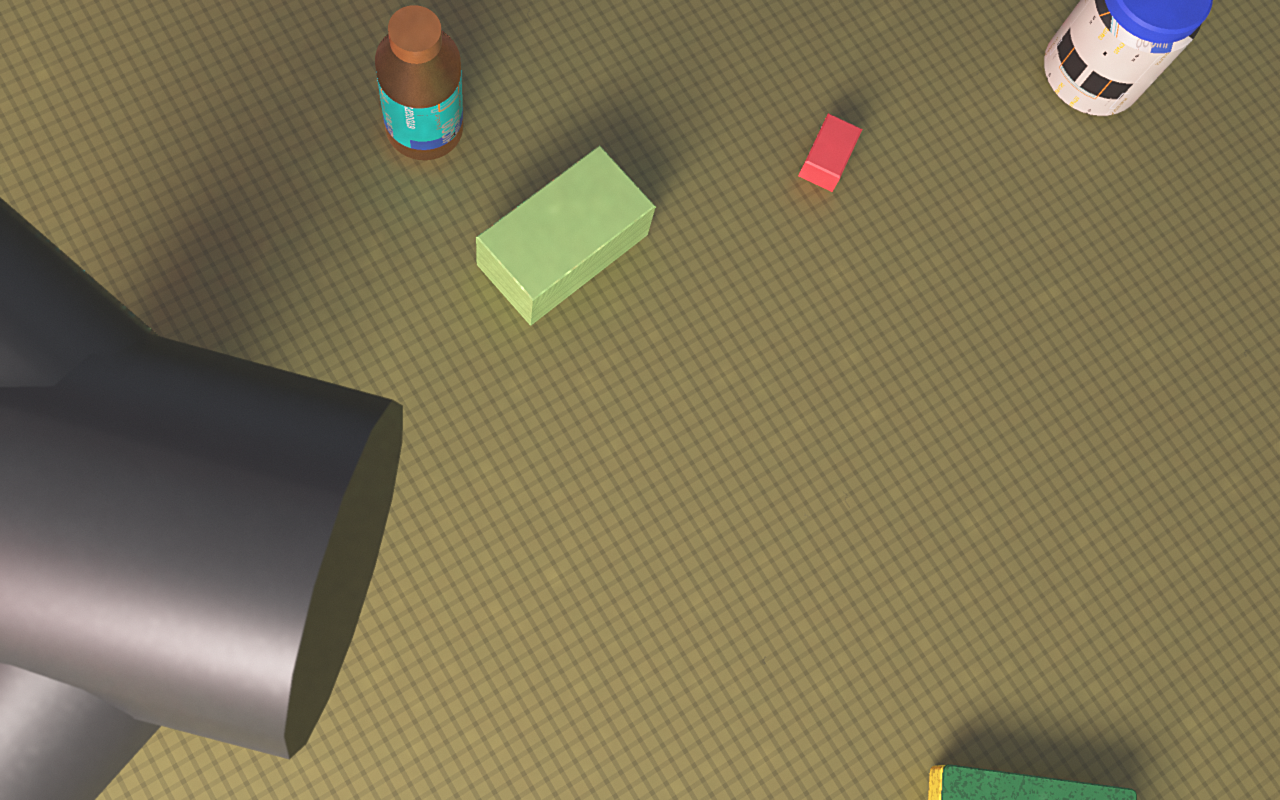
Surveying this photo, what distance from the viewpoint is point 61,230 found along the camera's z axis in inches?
32.57

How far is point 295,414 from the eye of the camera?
328 mm

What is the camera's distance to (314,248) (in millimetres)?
841

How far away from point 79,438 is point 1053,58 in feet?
2.523

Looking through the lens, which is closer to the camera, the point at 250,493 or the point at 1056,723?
the point at 250,493

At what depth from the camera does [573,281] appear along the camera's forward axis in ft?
2.721

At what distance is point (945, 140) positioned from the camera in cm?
91.1

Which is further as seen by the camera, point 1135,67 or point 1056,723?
point 1135,67

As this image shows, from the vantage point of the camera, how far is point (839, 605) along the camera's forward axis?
813mm

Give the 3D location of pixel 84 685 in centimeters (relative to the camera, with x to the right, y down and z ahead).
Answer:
(-13.4, 6.9, 32.3)

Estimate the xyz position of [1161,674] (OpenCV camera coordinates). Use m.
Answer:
(0.320, 0.168, 0.822)

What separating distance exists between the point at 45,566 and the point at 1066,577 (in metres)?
0.665

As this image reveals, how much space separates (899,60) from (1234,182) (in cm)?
24.6

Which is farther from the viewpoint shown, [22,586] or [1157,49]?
[1157,49]

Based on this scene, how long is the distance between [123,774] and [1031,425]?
58.2 cm

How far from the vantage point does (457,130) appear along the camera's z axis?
33.67 inches

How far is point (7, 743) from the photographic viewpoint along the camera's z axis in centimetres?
32.7
